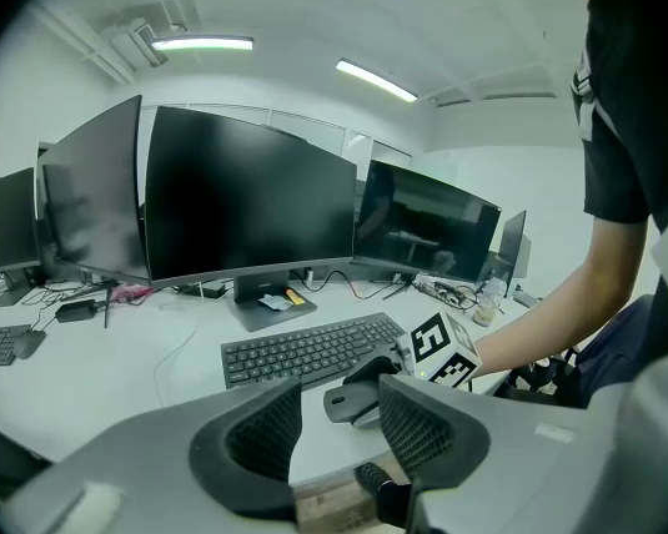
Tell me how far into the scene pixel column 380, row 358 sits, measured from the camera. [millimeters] 274
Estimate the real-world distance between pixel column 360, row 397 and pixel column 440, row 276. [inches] 25.9
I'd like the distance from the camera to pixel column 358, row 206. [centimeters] 63.1
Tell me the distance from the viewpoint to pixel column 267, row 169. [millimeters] 381
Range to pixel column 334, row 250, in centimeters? 57.0
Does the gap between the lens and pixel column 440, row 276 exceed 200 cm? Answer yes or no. No.
